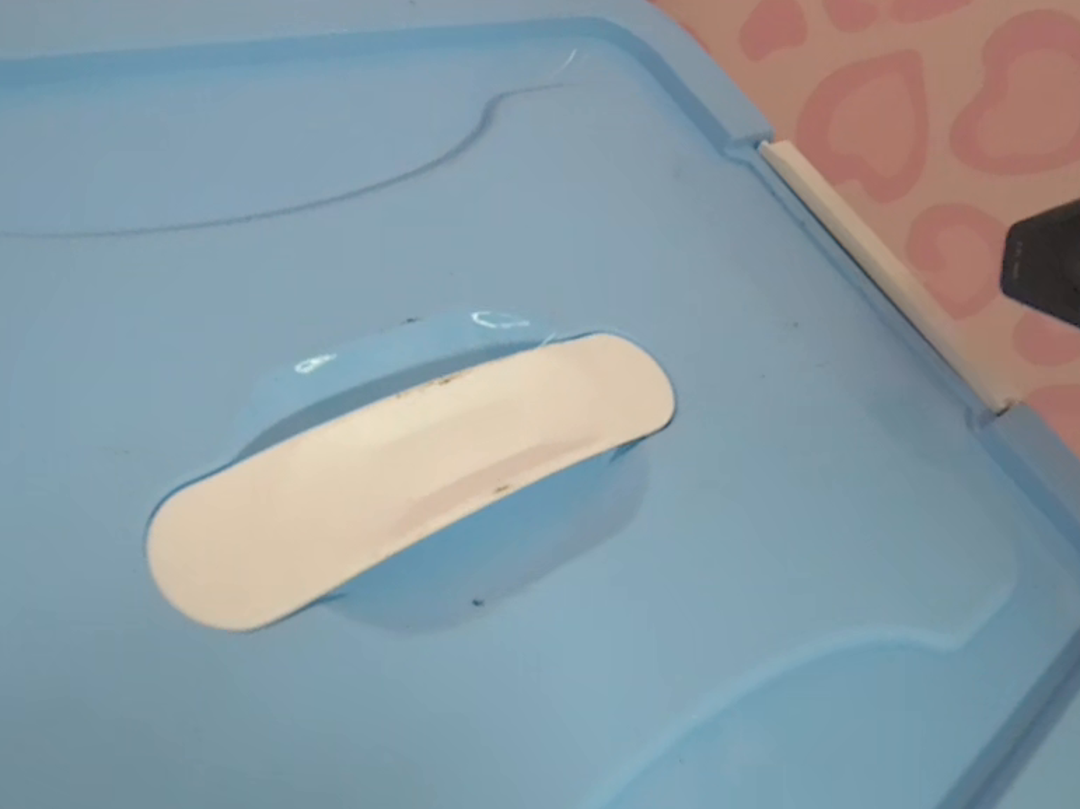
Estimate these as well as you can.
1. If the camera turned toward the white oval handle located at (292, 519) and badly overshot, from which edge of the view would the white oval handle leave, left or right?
right
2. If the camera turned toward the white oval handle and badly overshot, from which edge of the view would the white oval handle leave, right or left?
right
